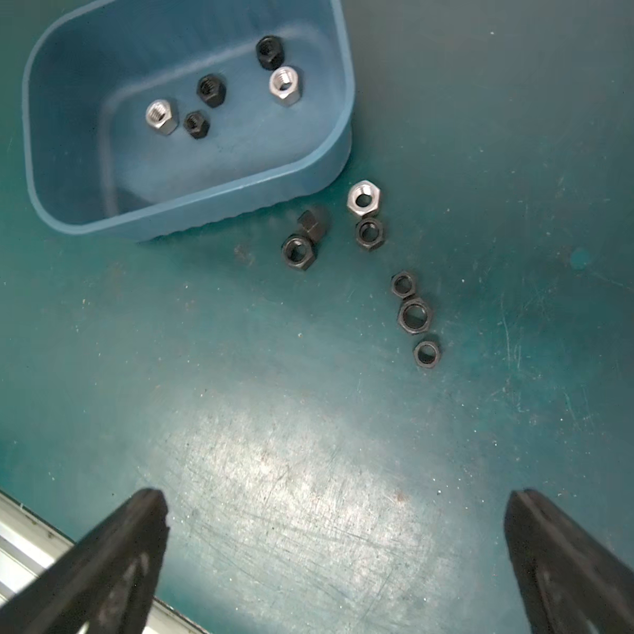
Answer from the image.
Please report the up or down distance, in the wrist camera image, between the gripper's pointing line and the blue-grey storage box near 196,204. Answer in m. A rough figure will do.
Answer: 0.04 m up in the tool frame.
If the gripper moves 0.1 m in the direction it points, is it still short of the blue-grey storage box near 196,204, or not? Yes or no?
Answer: yes
How far is the blue-grey storage box near 196,204 laterally from where the fingertips are? Answer in m. A rough figure will do.
Answer: I'd say 0.09 m to the left.
